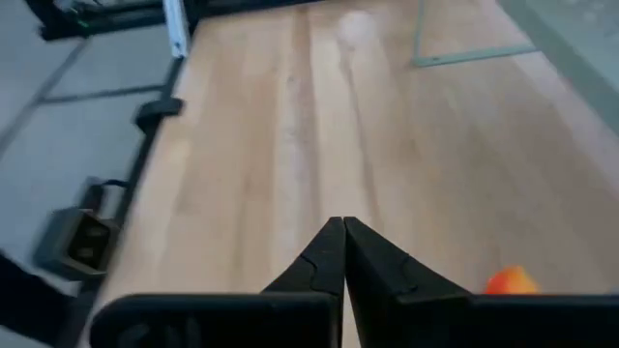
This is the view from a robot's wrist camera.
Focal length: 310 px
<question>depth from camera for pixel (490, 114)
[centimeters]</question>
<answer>Roughly 31 cm.</answer>
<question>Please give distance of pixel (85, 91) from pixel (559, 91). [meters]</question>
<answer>2.38 m or so.</answer>
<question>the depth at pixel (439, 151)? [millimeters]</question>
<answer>Approximately 295 mm.</answer>
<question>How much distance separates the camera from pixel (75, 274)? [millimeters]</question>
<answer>236 mm or so.</answer>
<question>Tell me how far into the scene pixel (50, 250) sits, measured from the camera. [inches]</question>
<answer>9 in.</answer>
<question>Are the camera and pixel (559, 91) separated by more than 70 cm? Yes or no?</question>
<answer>No</answer>
